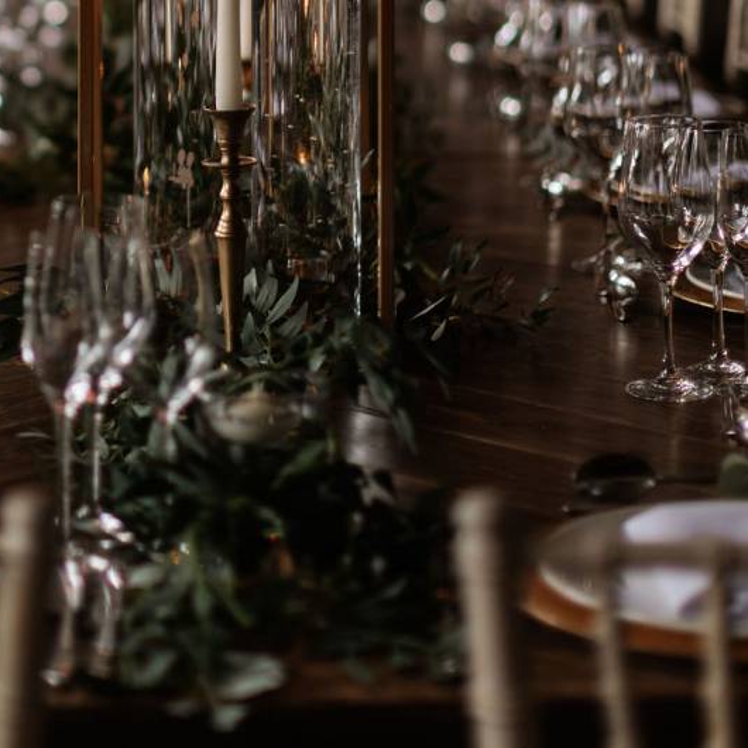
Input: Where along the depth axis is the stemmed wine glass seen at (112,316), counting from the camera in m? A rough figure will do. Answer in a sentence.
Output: In this image, the depth of the stemmed wine glass seen at (112,316) is roughly 1.9 meters.
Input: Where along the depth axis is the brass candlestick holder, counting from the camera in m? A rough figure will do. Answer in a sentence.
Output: In this image, the depth of the brass candlestick holder is roughly 2.3 meters.
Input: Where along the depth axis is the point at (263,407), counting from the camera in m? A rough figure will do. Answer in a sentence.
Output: In this image, the depth of the point at (263,407) is roughly 1.9 meters.
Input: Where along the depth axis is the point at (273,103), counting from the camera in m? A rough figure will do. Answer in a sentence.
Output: In this image, the depth of the point at (273,103) is roughly 2.5 meters.
